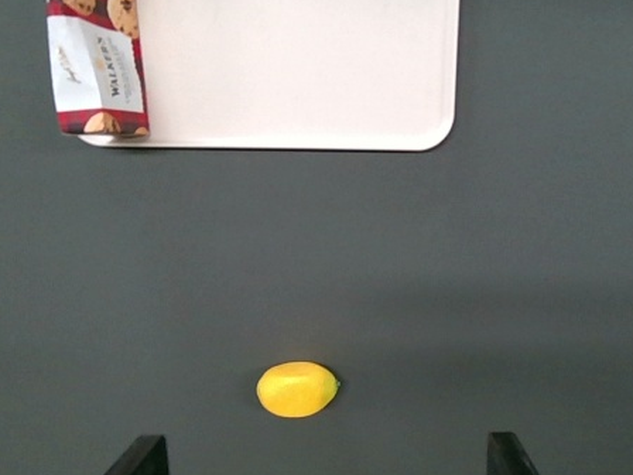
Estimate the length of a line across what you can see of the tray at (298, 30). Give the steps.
Actual size ≈ 30.1 cm
Edge pixels: (141, 29), (456, 32)
Apparent size = sqrt((456 - 141)^2 + (32 - 29)^2) = 315 px
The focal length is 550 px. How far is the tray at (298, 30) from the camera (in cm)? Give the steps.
Depth = focal length * actual size / apparent size = 550 * 30.1 / 315 = 52.6 cm
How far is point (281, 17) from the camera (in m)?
0.518
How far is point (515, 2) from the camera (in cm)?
51.4
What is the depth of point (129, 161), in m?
0.550
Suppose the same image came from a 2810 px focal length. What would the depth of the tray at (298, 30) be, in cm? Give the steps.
Depth = focal length * actual size / apparent size = 2810 * 30.1 / 315 = 268.5 cm
